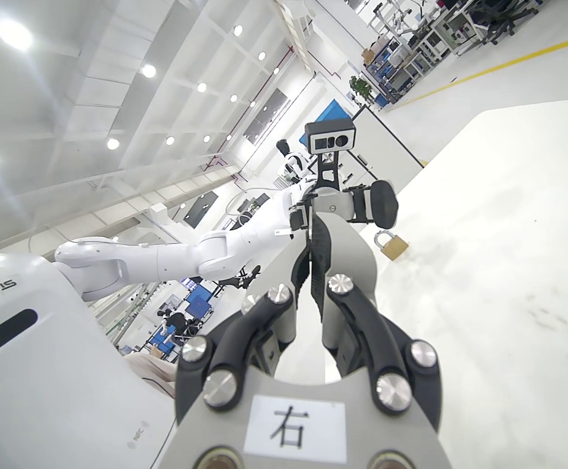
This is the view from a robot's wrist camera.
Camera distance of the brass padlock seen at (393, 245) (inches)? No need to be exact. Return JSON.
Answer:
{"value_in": 17}
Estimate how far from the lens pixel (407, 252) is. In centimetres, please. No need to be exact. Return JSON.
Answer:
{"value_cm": 42}
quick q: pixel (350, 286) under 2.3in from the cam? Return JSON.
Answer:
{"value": false}
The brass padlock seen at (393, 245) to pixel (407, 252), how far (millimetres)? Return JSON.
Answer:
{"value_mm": 28}
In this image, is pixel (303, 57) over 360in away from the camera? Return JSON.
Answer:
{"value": false}
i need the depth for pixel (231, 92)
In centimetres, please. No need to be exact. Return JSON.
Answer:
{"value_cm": 548}
